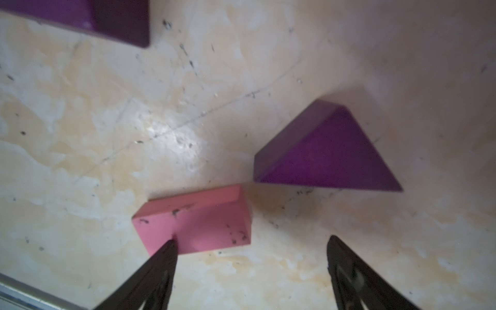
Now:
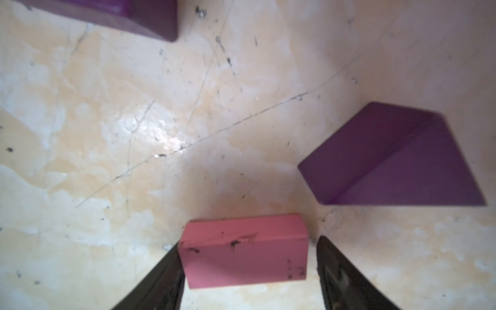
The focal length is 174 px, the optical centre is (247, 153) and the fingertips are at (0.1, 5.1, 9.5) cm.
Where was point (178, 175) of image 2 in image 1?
[154, 159]
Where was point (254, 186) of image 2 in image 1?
[218, 172]
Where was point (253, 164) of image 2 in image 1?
[217, 153]
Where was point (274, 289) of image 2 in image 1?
[243, 272]
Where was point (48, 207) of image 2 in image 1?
[51, 183]
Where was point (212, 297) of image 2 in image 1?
[186, 275]
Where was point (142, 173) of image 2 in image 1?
[124, 157]
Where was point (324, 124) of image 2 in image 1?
[275, 119]
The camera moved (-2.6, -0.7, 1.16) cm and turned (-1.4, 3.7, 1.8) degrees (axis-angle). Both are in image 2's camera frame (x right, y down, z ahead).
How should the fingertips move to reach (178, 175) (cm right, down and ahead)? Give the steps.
Match in image 1: (154, 159)
Lens distortion: small
Without the rotation = (154, 159) rotated by (1.4, -3.7, -1.8) degrees = (139, 158)
Disparity in x = 139 − 178 = -39 px
Pixels from centre = 139 − 247 = -108 px
Depth = (focal length × move right − pixels from centre × move ahead) ÷ disparity = (174 × (-2.6) − (-108) × 1.16) ÷ (-39) = (-452.4 − (-125.28)) ÷ (-39) = -327.12 ÷ (-39) = 8.4 cm
Right of the camera = (x − centre x) × depth ÷ focal length = (178 − 247) × 8.4 ÷ 174 = -3.3 cm
Down from the camera = (y − centre y) × depth ÷ focal length = (175 − 153) × 8.4 ÷ 174 = 1.1 cm
From the fingertips = (right, down, depth) − fingertips = (-3.3, 1.1, 8.4) − (0.1, 5.1, 9.5) = (-3.4, -4.0, -1.1) cm
Would closing now pinch that exact spot? no
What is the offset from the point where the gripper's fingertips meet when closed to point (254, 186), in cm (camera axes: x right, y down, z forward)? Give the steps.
Match in image 1: (218, 172)
Lens distortion: small
Without the rotation = (218, 172) rotated by (1.4, -3.7, -1.8) degrees = (207, 169)
Disparity in x = 207 − 254 = -47 px
Pixels from centre = 207 − 247 = -40 px
Depth = (focal length × move right − pixels from centre × move ahead) ÷ disparity = (174 × (-2.6) − (-40) × 1.16) ÷ (-47) = (-452.4 − (-46.4)) ÷ (-47) = -406 ÷ (-47) = 8.6 cm
Right of the camera = (x − centre x) × depth ÷ focal length = (254 − 247) × 8.6 ÷ 174 = 0.3 cm
Down from the camera = (y − centre y) × depth ÷ focal length = (186 − 153) × 8.6 ÷ 174 = 1.6 cm
From the fingertips = (right, down, depth) − fingertips = (0.3, 1.6, 8.6) − (0.1, 5.1, 9.5) = (0.2, -3.5, -0.9) cm
Would closing now pinch that exact spot? no
